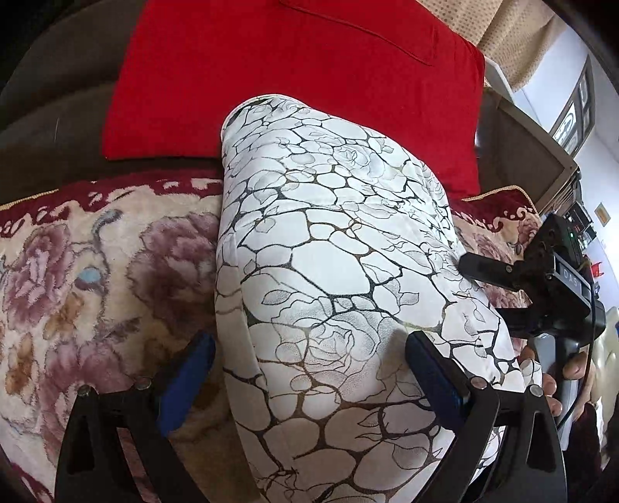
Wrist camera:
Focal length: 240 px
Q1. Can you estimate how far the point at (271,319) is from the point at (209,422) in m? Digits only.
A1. 0.099

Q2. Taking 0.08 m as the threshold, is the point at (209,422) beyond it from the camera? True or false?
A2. true

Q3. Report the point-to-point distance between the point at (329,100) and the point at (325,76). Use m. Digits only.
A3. 0.051

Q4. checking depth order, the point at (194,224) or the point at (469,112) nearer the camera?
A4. point at (194,224)

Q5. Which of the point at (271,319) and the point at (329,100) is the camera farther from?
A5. point at (329,100)

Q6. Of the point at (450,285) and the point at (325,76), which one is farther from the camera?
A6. point at (325,76)

